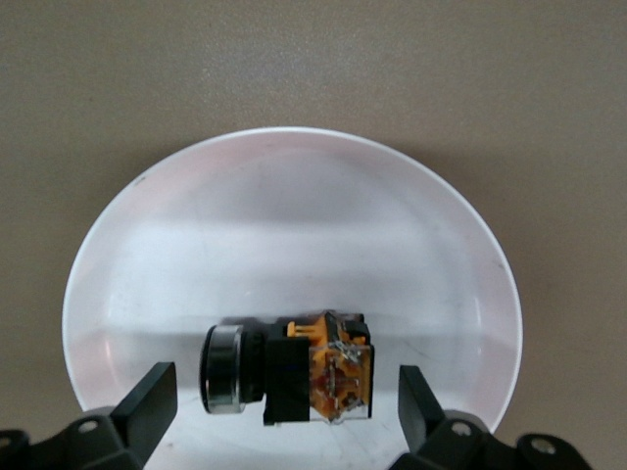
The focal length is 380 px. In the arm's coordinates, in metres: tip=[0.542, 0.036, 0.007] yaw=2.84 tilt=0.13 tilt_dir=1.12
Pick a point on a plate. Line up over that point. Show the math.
Plate: at (270, 222)
Going straight down, the gripper lands at: (291, 374)
Offset right in the picture ≈ -0.006 m
Offset up in the picture ≈ 0.066 m
Picture right, in the arm's axes = (cos(yaw), sin(yaw)) = (cos(2.84), sin(2.84)) = (-0.955, 0.297)
Picture up, in the arm's axes = (-sin(yaw), cos(yaw)) = (-0.297, -0.955)
Move = offset right * picture right + offset up * picture up = -0.006 * (-0.955, 0.297) + 0.066 * (-0.297, -0.955) = (-0.014, -0.065) m
Goal = tip + move = (0.542, 0.036) + (-0.014, -0.065) = (0.528, -0.029) m
Distance to move = sqrt((-0.014)^2 + (-0.065)^2) = 0.066 m
Lined up already (within 0.02 m)? 0.066 >= 0.02, so no
